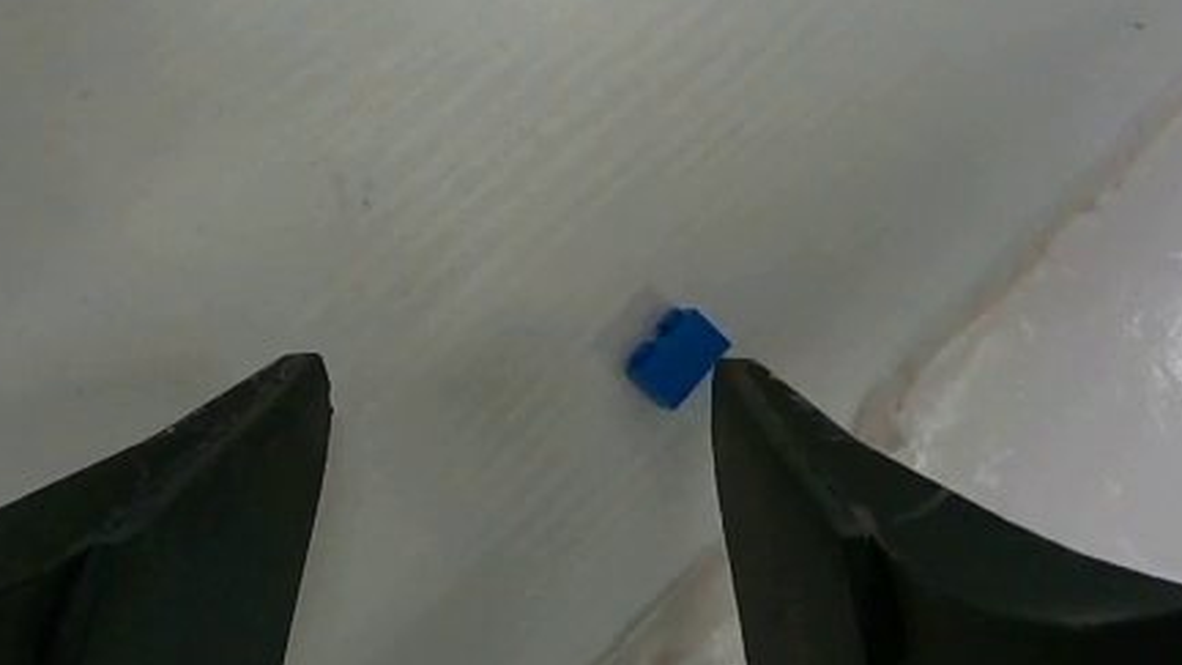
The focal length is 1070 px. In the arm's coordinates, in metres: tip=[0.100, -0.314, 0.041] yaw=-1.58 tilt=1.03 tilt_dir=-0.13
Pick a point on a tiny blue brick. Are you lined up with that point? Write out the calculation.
Tiny blue brick: at (668, 365)
Where the gripper would land, going straight down: (499, 386)
Gap right in the picture ≈ 0.029 m
Gap up in the picture ≈ 0.004 m
Picture right, in the arm's axes = (cos(yaw), sin(yaw)) = (cos(-1.58), sin(-1.58)) = (-0.009, -1.000)
Picture up, in the arm's axes = (-sin(yaw), cos(yaw)) = (1.000, -0.009)
Move = gap right × picture right + gap up × picture up = 0.029 × (-0.009, -1.000) + 0.004 × (1.000, -0.009) = (0.004, -0.029) m
Target = tip + move = (0.100, -0.314) + (0.004, -0.029) = (0.104, -0.343) m
Distance to move = √(0.004² + (-0.029)²) = 0.029 m
Lined up (within 0.02 m)? 0.029 ≥ 0.02, so no
